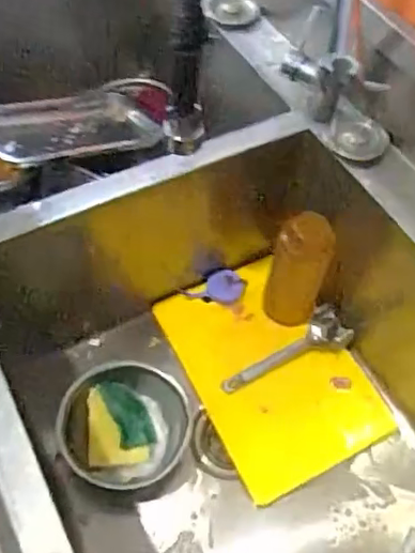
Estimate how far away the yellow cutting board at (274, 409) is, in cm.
99.2
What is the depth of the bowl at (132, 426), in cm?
89.5
